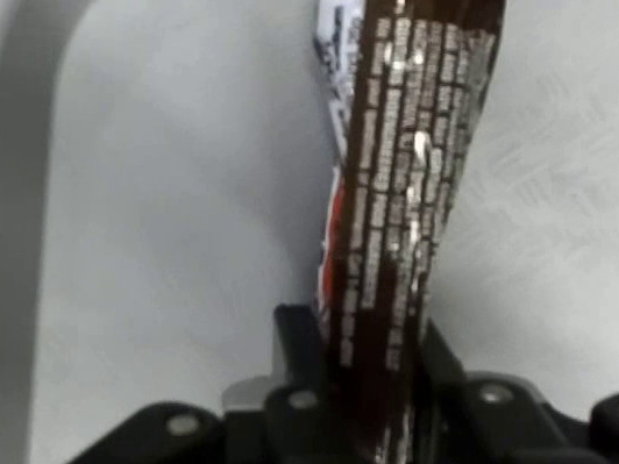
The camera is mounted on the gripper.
Input: For this image, determine the depth of the grey tray at (168,150). Use cm. Round it. Number only.
Output: 18
Input: Depth estimate for pixel (268,178), please. Use cm. Round it. Number only.
Output: 18
Input: How far does pixel (194,263) lie from the point of view of this shot, in cm? Round it. Number only.
Output: 18
Input: Distance of pixel (194,263) relative to pixel (556,26), in cm? Round it. Number only.
Output: 9
Input: What's the camera's distance to the candy bar at (417,141), in cm? Round it. Number only.
Output: 14
Input: What distance separates pixel (334,283) from the camera, in cm? Round it. Number only.
Output: 14
